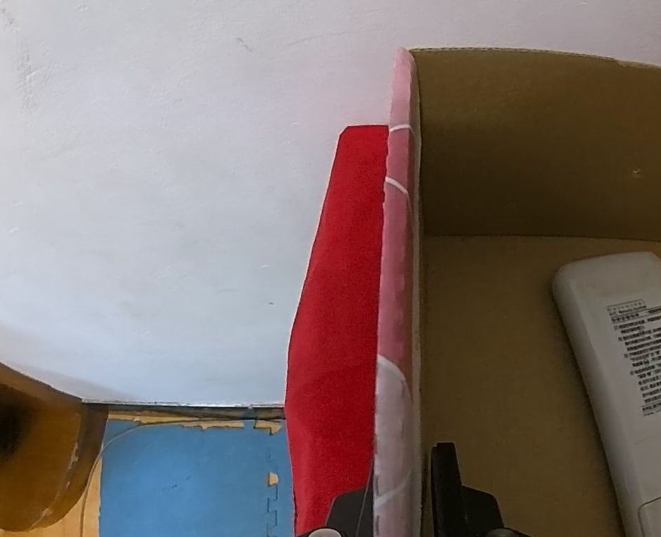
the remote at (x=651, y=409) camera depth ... 13 cm
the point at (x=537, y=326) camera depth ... 17 cm
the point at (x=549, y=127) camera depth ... 14 cm
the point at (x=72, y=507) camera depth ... 89 cm
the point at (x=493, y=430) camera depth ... 15 cm
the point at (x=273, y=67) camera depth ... 23 cm
